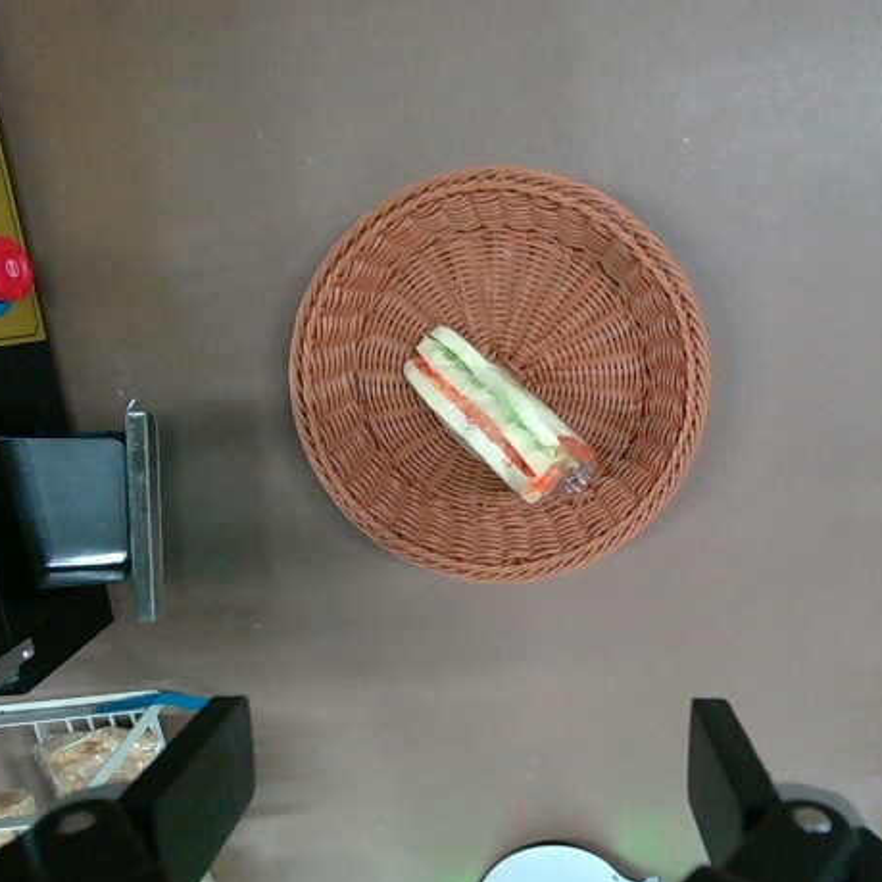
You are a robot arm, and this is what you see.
### The sandwich width? Reply in plain English.
The physical width of the sandwich comes out to 5.3 centimetres.

### The basket width? Reply in plain English.
The physical width of the basket comes out to 29.0 centimetres.

### distance from camera to the sandwich? Reply in plain English.
In this image, the depth of the sandwich is roughly 49.4 centimetres.

### Okay, and how long is the sandwich? Reply in plain English.
The longest visible dimension of the sandwich is 15.7 centimetres.

